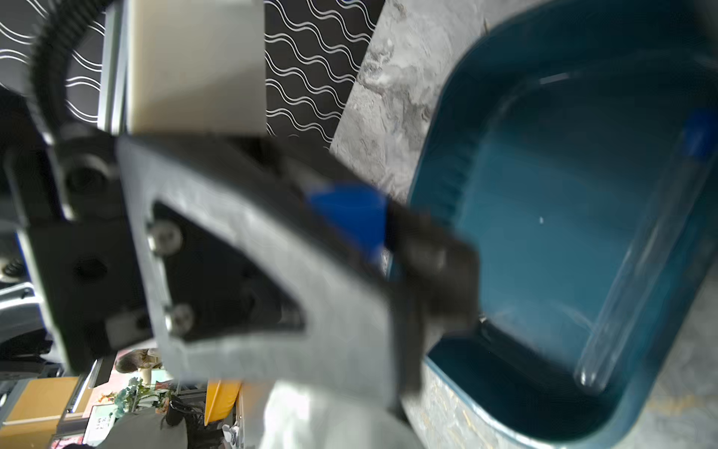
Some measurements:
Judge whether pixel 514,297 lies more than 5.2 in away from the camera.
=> yes
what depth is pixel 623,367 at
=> ~14.9 cm
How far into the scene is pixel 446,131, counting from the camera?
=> ~23.1 cm
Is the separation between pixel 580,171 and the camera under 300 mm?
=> yes
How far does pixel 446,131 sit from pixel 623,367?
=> ~19.2 cm
